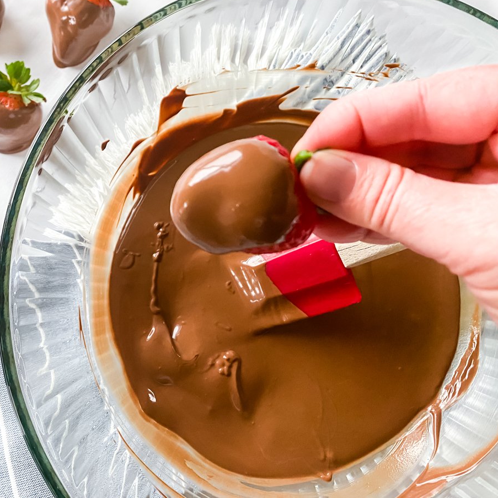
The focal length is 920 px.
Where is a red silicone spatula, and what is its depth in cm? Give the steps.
Location: (323, 272)
Edges: (273, 282), (404, 247)
Apparent span = √((404 - 273)² + (282 - 247)²) = 136 px
Real span ≈ 5.2 cm
Depth = focal length × real span / apparent span = 920 × 5.2 / 136 = 35.2 cm
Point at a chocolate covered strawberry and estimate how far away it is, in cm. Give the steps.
Location: (242, 200)
Edges: (171, 198), (314, 205)
Apparent span = √((314 - 171)² + (205 - 198)²) = 143 px
Real span ≈ 4.6 cm
Depth = focal length × real span / apparent span = 920 × 4.6 / 143 = 29.6 cm
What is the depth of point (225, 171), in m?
0.297
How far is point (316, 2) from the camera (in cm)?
37.6
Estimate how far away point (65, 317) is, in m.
0.369
